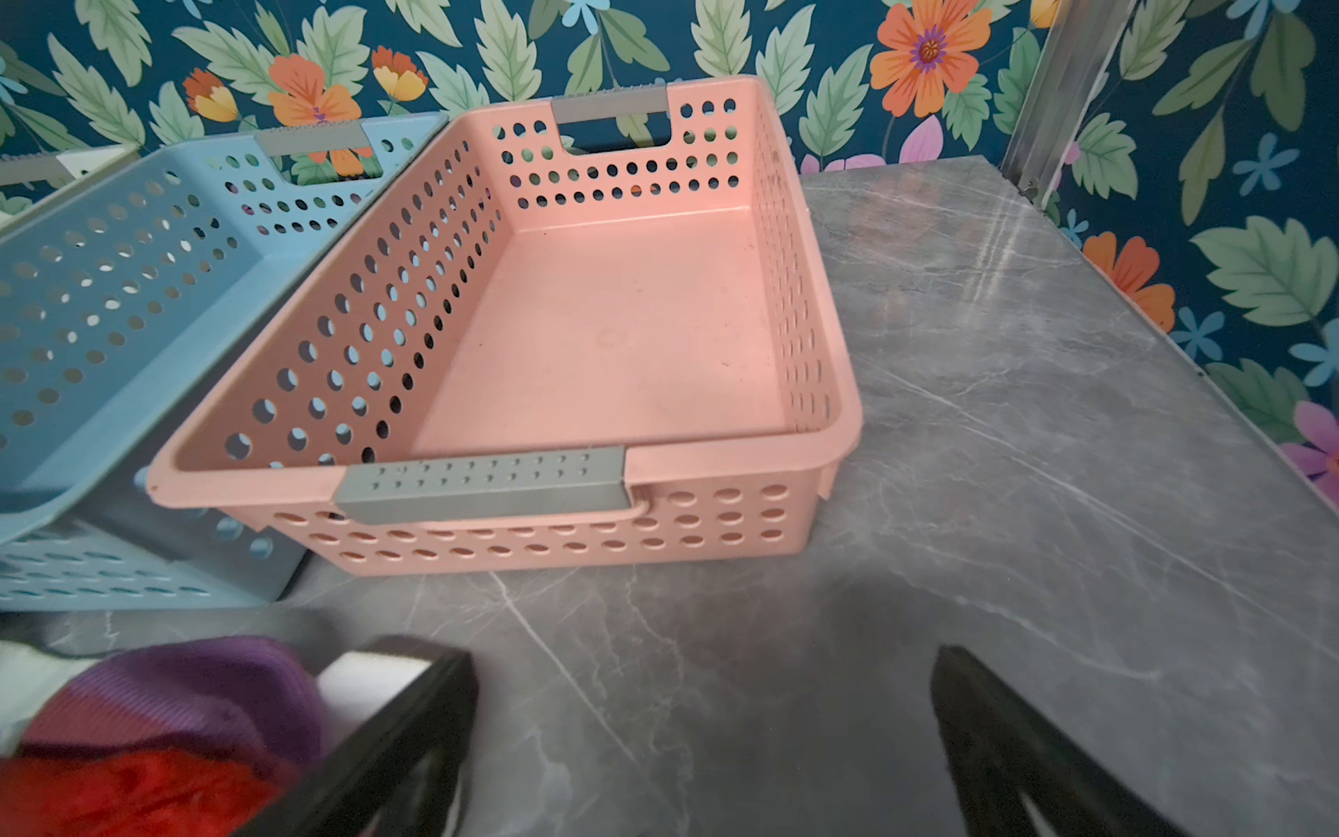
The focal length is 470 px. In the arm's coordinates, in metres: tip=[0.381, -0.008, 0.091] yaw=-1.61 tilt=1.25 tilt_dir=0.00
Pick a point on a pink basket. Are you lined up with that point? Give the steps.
Pink basket: pixel (565, 329)
Where the gripper would land, going straight down: (716, 762)
Offset right in the image ≈ -0.087 m
Offset up in the image ≈ 0.208 m
Image right, in the arm's axes = (cos(yaw), sin(yaw)) = (cos(-1.61), sin(-1.61)) = (-0.039, -0.999)
Image up, in the arm's axes = (-sin(yaw), cos(yaw)) = (0.999, -0.039)
Move = offset right · image right + offset up · image up = -0.087 · (-0.039, -0.999) + 0.208 · (0.999, -0.039) = (0.211, 0.079) m
Goal = tip + move = (0.381, -0.008) + (0.211, 0.079) = (0.592, 0.071) m
Distance to move = √(0.211² + 0.079²) = 0.225 m
Lined up (within 0.02 m)? 0.225 ≥ 0.02, so no
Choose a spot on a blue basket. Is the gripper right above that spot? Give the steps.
Blue basket: pixel (150, 271)
Where the gripper would land, going straight down: (716, 762)
Offset right in the image ≈ -0.364 m
Offset up in the image ≈ 0.242 m
Image right, in the arm's axes = (cos(yaw), sin(yaw)) = (cos(-1.61), sin(-1.61)) = (-0.039, -0.999)
Image up, in the arm's axes = (-sin(yaw), cos(yaw)) = (0.999, -0.039)
Move = offset right · image right + offset up · image up = -0.364 · (-0.039, -0.999) + 0.242 · (0.999, -0.039) = (0.256, 0.354) m
Goal = tip + move = (0.381, -0.008) + (0.256, 0.354) = (0.637, 0.346) m
Distance to move = √(0.256² + 0.354²) = 0.437 m
Lined up (within 0.02 m)? 0.437 ≥ 0.02, so no
